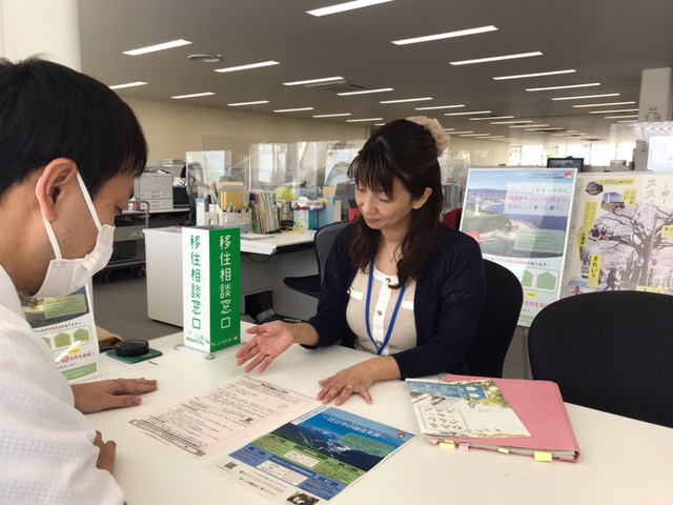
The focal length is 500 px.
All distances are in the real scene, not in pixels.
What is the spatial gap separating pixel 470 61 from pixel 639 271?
583cm

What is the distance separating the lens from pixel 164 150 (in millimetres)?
12164

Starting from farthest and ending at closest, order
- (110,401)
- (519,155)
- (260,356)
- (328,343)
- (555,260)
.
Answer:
(519,155), (555,260), (328,343), (260,356), (110,401)

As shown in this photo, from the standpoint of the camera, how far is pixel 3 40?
5.66ft

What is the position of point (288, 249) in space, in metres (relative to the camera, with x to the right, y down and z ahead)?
(-0.37, -0.02, 3.88)

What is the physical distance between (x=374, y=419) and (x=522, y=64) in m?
7.41

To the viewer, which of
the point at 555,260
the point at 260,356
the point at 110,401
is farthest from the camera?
the point at 555,260

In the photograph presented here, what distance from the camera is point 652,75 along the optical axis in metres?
7.60

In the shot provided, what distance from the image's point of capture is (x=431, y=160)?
5.13ft

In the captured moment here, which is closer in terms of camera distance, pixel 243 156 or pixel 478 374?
pixel 478 374

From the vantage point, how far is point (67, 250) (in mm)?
712

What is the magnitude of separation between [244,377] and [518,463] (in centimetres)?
66

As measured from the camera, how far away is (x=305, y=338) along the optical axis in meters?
1.41

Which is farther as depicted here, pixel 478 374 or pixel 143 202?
pixel 143 202

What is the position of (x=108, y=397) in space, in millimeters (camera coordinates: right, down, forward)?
(-489, 310, 1073)

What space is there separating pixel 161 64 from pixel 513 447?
27.3 feet

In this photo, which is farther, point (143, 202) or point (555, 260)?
point (143, 202)

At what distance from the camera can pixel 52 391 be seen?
0.58 metres

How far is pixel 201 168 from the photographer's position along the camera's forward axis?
559 cm

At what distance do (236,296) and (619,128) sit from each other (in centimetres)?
371

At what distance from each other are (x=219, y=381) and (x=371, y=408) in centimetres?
38

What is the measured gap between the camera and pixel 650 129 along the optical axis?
2.47 m

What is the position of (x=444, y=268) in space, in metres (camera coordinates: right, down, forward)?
(0.32, 0.05, 1.49)
